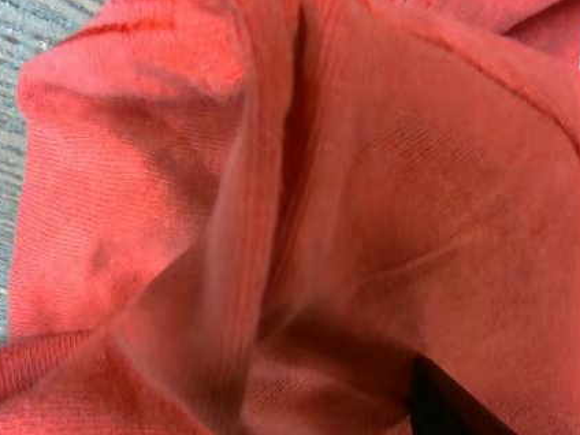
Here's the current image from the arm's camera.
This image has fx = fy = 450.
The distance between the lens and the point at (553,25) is 0.092 m.
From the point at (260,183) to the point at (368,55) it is 0.034 m.
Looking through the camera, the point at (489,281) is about 0.101 m away.
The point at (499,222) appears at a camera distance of 0.099 m.
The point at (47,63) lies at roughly 0.083 m from the camera.
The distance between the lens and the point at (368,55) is 0.089 m.
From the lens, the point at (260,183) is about 0.087 m away.
